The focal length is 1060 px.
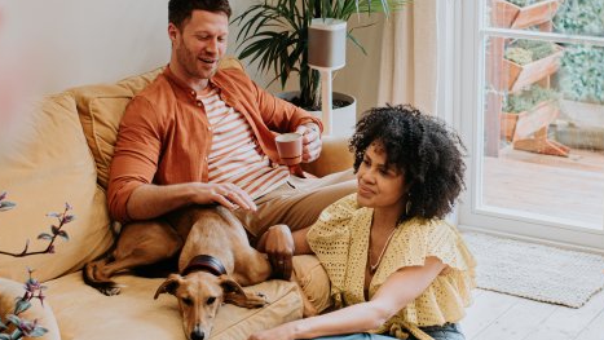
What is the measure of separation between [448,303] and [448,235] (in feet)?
0.54

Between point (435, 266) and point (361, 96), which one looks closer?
point (435, 266)

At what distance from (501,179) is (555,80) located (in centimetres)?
50

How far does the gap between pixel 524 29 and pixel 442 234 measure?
182 cm

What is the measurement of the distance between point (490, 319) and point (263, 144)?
986 millimetres

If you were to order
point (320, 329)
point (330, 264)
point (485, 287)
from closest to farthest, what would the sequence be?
1. point (320, 329)
2. point (330, 264)
3. point (485, 287)

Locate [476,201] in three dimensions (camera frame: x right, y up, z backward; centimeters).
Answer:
(73, -13, -438)

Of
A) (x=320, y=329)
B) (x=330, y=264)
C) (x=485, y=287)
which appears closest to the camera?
(x=320, y=329)

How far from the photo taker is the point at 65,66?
0.87 feet

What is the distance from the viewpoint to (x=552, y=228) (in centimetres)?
419

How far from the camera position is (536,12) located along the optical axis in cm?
402

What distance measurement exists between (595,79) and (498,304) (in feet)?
3.19

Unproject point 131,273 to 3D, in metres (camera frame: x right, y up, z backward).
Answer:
(-0.45, -0.28, -2.86)

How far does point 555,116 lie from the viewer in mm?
4137

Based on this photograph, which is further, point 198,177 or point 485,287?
point 485,287

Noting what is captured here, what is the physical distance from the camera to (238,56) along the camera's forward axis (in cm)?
395

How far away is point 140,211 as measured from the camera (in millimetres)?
2837

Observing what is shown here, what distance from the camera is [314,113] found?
3768 mm

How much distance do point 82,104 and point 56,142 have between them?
252 millimetres

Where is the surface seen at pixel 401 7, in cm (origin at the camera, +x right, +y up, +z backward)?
(38, 63, -404)

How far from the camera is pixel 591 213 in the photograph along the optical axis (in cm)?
413

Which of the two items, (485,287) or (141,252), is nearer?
(141,252)

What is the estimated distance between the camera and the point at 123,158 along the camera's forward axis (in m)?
2.92
